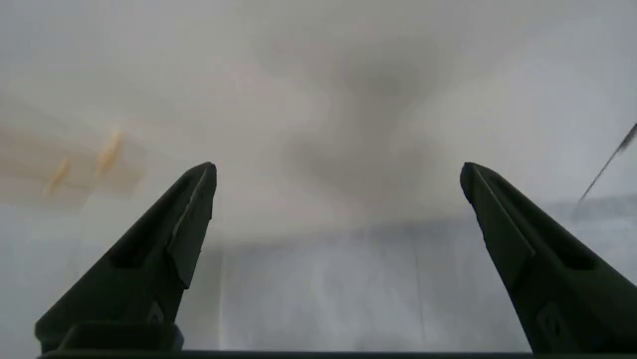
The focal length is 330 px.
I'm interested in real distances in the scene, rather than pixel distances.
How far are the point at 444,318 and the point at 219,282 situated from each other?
22.86 inches

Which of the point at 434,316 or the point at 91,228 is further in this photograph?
the point at 434,316

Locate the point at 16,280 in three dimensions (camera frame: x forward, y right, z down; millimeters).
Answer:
(550, -513, 170)

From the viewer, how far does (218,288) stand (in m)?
0.889

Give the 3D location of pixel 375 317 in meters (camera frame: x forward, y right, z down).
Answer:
(0.712, 0.129, 0.301)

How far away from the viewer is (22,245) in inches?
19.43

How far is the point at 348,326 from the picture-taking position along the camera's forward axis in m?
0.740

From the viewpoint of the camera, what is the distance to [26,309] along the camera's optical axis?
0.557m

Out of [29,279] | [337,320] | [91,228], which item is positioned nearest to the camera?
[91,228]

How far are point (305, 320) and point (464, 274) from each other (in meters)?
0.396

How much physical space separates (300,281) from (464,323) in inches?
15.56

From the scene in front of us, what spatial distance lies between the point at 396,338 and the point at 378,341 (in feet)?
0.136

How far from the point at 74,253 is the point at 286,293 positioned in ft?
1.595

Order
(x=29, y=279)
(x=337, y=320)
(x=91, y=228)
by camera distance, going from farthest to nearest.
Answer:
(x=337, y=320) > (x=29, y=279) > (x=91, y=228)

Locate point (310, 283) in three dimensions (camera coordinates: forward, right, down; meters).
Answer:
(0.824, -0.018, 0.262)

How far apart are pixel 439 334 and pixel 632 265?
0.333m

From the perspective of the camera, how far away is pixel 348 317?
0.746 metres

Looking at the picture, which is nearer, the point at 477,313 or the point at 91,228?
the point at 91,228

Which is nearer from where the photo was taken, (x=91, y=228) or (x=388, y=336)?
(x=91, y=228)

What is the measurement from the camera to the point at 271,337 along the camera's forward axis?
2.776 ft

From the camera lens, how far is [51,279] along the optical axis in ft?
1.929

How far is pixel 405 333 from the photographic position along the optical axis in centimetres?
66.9

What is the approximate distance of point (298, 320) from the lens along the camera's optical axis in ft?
2.676
